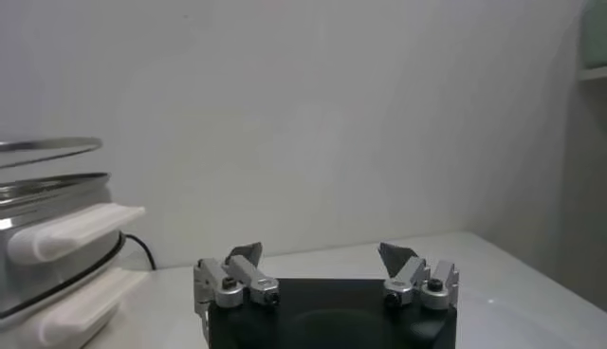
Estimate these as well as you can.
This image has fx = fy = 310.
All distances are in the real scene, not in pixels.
From the point at 224,120 to the point at 191,283 it is 29.7 cm.
Along the camera's viewing axis, the point at 336,200 is 61.3 cm out.
The point at 191,283 has a depth from the camera of 54.5 cm.
Subtracting the depth of the point at 84,220 from that of the point at 359,192 gives 38.4 cm.
